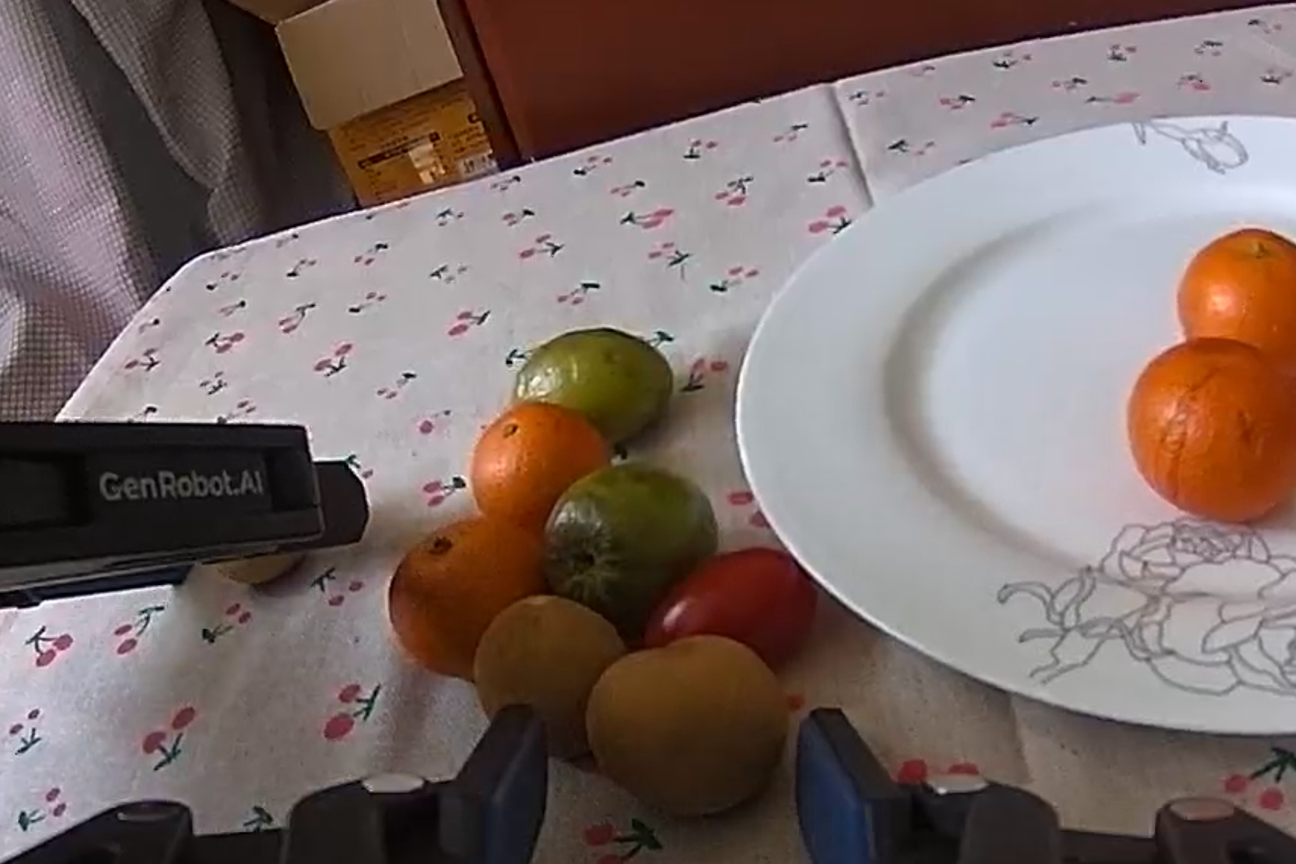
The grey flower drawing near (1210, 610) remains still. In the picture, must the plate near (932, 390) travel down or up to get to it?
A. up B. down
B.
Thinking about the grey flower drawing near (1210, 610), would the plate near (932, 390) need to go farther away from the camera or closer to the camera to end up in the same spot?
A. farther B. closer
B.
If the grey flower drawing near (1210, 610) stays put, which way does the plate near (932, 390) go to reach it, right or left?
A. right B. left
A.
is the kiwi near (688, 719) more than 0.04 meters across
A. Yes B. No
B.
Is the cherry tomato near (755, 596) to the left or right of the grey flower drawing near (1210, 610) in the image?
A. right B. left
B.
